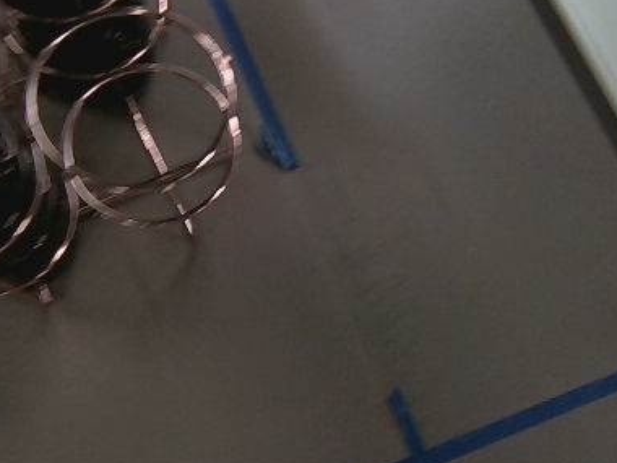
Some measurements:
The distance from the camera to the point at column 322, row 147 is 440 millimetres.
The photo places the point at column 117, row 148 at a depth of 428 millimetres.
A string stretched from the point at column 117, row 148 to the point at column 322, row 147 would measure 118 millimetres.
